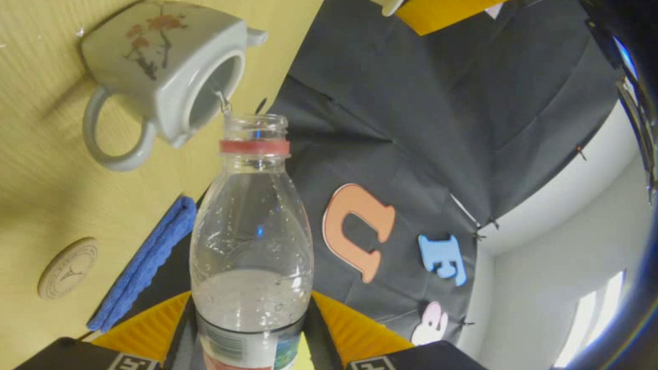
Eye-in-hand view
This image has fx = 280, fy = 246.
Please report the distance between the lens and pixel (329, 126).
39.9 inches
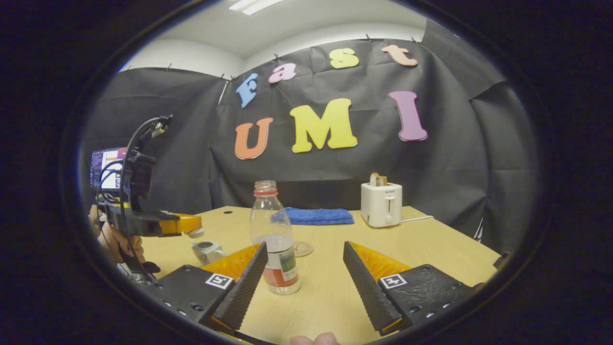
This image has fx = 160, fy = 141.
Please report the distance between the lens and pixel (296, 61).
35.0 inches
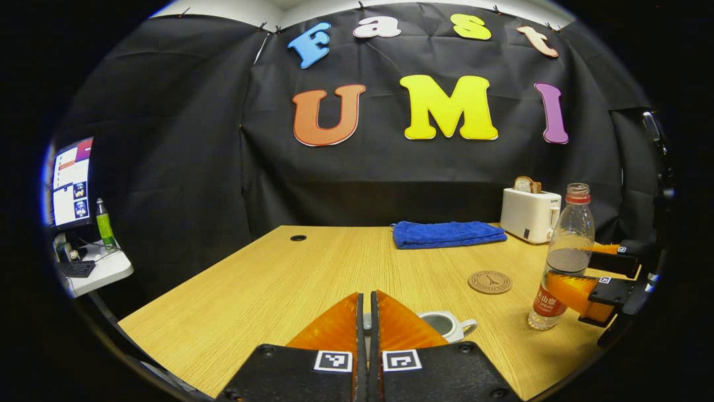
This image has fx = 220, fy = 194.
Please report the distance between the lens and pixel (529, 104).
21.6 inches
